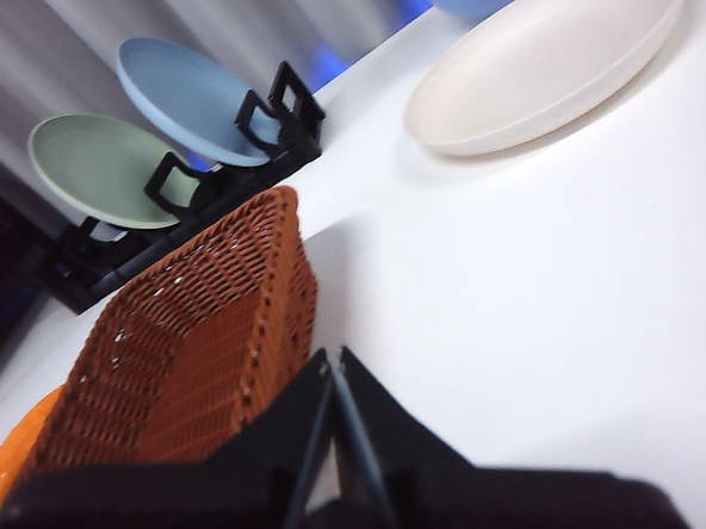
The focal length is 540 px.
The estimated depth of the cream plate seen at <544, 63> from the camera is 39 cm.
The gripper-frame vertical offset from the gripper line to the cream plate seen at <544, 63> comes out to 6 cm up.
The lateral offset of the cream plate seen at <544, 63> from the gripper fingertips is 15 cm to the right.
